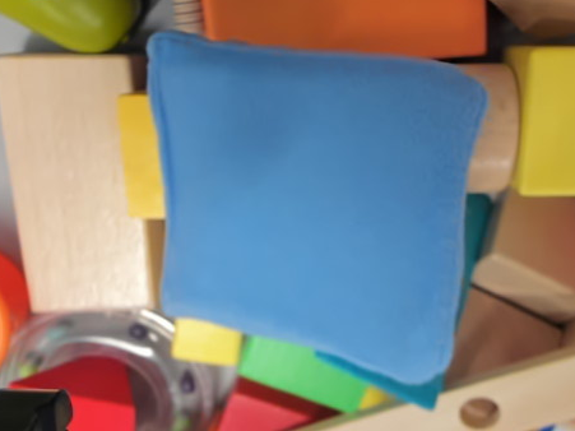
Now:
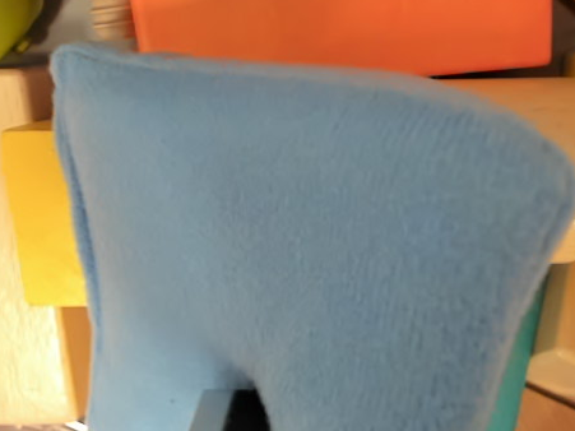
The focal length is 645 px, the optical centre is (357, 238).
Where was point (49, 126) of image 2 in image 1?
[145, 90]
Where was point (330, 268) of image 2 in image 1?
[338, 160]
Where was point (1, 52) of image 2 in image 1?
[113, 43]
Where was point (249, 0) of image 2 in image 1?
[282, 9]
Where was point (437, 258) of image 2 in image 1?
[395, 149]
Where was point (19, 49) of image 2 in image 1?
[123, 41]
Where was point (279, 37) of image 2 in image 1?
[302, 34]
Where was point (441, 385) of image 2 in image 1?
[397, 216]
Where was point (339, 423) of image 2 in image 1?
[343, 242]
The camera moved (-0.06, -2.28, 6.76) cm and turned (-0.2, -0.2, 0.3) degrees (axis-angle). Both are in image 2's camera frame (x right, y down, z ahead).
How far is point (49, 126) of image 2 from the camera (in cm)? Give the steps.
Same point in image 1: (145, 90)
Lens distortion: small
Without the rotation = (145, 90) rotated by (0.2, 0.2, -0.3) degrees = (147, 89)
Disparity in x = 147 - 49 = 98 px
Pixels from centre = 147 - 357 = -210 px
Depth = (focal length × move right - pixels from centre × move ahead) / disparity = (645 × (-0.06) - (-210) × 6.76) / 98 = (-38.7 - (-1419.6)) / 98 = 1380.9 / 98 = 14.1 cm
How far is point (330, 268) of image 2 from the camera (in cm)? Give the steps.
Same point in image 1: (338, 160)
Lens distortion: small
Without the rotation = (338, 160) rotated by (0.2, 0.2, -0.3) degrees = (340, 158)
Disparity in y = 158 - 268 = -110 px
Pixels from centre = 158 - 238 = -80 px
Depth = (focal length × move down - pixels from centre × move ahead) / disparity = (645 × (-2.28) - (-80) × 6.76) / (-110) = (-1470.6 - (-540.8)) / (-110) = -929.8 / (-110) = 8.5 cm
